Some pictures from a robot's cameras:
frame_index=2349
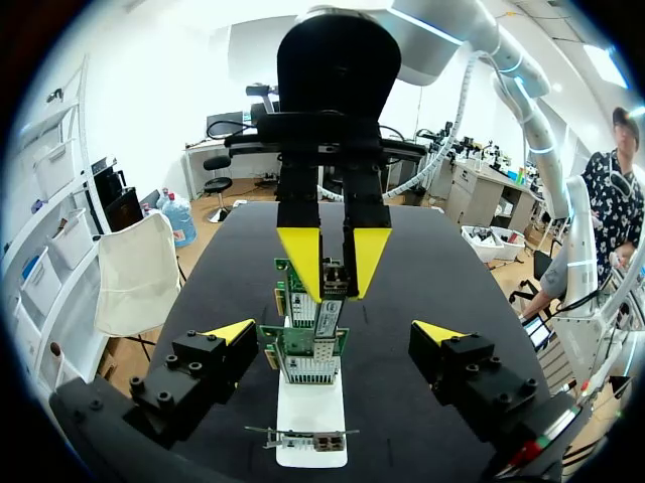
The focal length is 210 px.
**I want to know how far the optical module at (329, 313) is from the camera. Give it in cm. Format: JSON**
{"estimate_cm": 13.3}

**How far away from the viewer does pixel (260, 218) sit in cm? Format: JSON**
{"estimate_cm": 55.5}

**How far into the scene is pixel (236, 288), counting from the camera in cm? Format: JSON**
{"estimate_cm": 35.4}

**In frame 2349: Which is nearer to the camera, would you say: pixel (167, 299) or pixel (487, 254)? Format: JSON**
{"estimate": "pixel (167, 299)"}

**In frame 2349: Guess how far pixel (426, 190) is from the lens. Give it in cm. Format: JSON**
{"estimate_cm": 239.6}

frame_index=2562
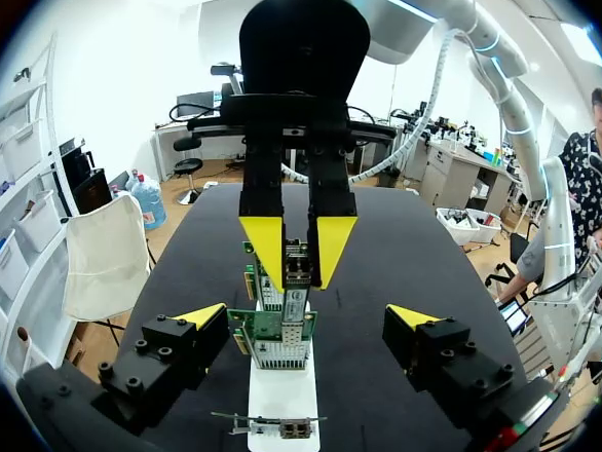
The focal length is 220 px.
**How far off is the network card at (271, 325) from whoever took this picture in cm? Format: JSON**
{"estimate_cm": 15.4}

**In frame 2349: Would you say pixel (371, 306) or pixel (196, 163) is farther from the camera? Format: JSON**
{"estimate": "pixel (196, 163)"}

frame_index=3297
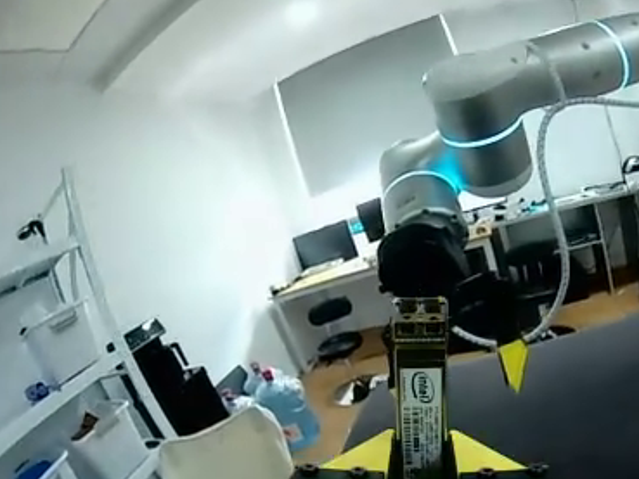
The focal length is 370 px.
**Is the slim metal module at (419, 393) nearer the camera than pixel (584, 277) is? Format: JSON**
{"estimate": true}

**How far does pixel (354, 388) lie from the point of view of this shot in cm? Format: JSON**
{"estimate_cm": 235.8}

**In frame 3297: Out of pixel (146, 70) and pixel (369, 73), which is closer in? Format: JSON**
{"estimate": "pixel (146, 70)"}

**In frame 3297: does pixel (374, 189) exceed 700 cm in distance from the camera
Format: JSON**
{"estimate": false}

